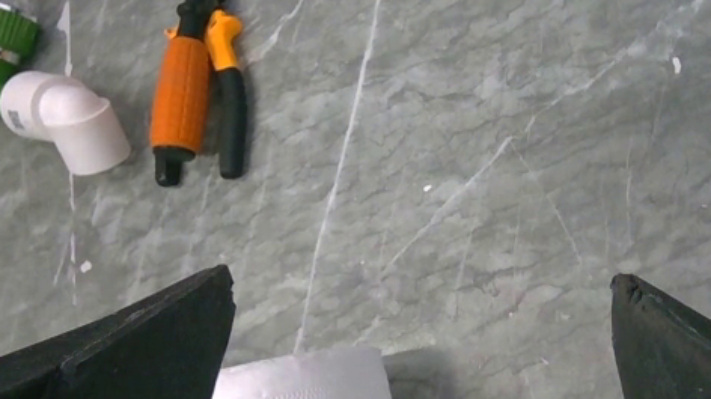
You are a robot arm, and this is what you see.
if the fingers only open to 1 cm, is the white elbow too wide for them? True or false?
true
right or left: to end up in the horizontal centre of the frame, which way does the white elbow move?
right
